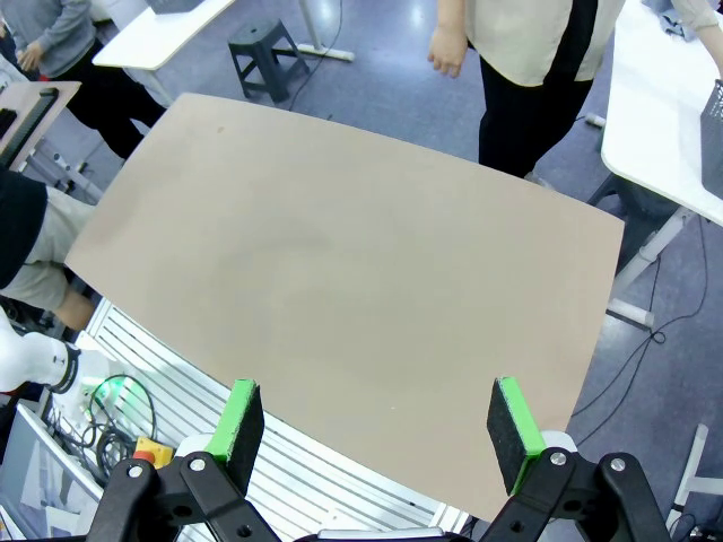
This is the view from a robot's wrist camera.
(1) What is the distance between the camera and the table @ column 339, row 261 (cm)? A rough figure will do.
Solution: 75
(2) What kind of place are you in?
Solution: An indoor robotics workspace or lab
(3) How far is the spot at pixel column 417, row 63 from where the picture was taken (cm)? A rough figure will do.
Solution: 217
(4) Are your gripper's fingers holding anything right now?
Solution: No, there is nothing between the gripper's fingers.
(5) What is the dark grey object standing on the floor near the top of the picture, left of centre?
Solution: A plastic stool
